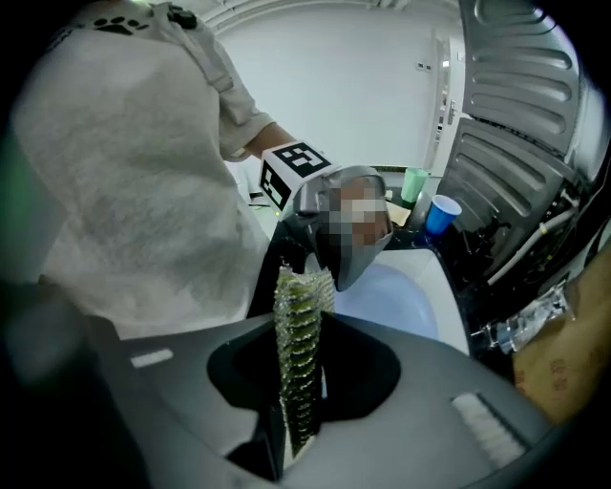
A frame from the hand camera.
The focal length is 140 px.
The surface at (x=305, y=258) is how far from the surface at (x=325, y=205) in cm?
Answer:
16.9
What's nearer the camera in this picture, the surface at (x=305, y=258) or the surface at (x=236, y=280)?
Answer:
surface at (x=236, y=280)
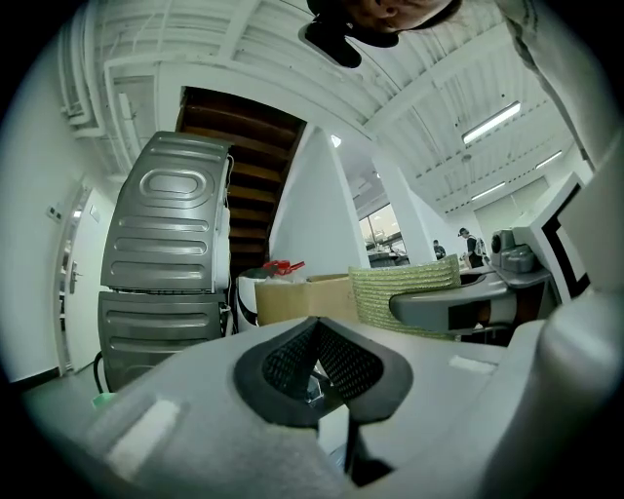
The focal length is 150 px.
The surface at (x=192, y=327) is how far from the surface at (x=264, y=240) in cm?
Answer:
178.9
What's nearer the camera in this picture, the surface at (x=323, y=110) or the surface at (x=263, y=146)?
Answer:
surface at (x=323, y=110)
